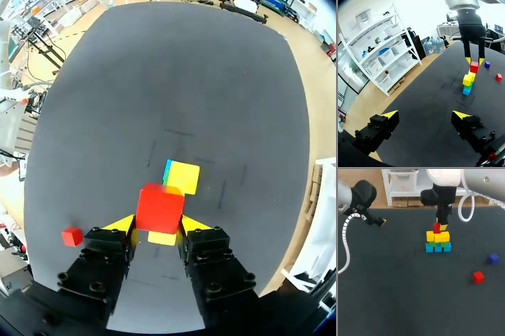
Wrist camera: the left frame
How much farther from the camera is point (122, 126) than the yellow cube located at (182, 178)?
A. 1.6 centimetres
B. 5.4 centimetres
C. 2.9 centimetres
D. 9.8 centimetres
D
Is point (45, 113) nearer the camera than the red cube located at (160, 209), or is it the reverse?
A. point (45, 113)
B. the red cube located at (160, 209)
B
What's the distance from my viewpoint to point (92, 209)?
A. 5.6 centimetres
B. 24.6 centimetres
C. 11.8 centimetres
B
If I'm looking through this camera, how far away is point (174, 196)?
A. 19.5 centimetres
B. 39.2 centimetres
C. 4.8 centimetres
D. 9.7 centimetres
D
So how far away from us is point (209, 170) in this picture?
A. 10.7 centimetres
B. 23.5 centimetres
B
Please estimate how far the red cube located at (160, 209) lies from the yellow cube located at (182, 178).
A. 3.9 centimetres
B. 5.9 centimetres
B
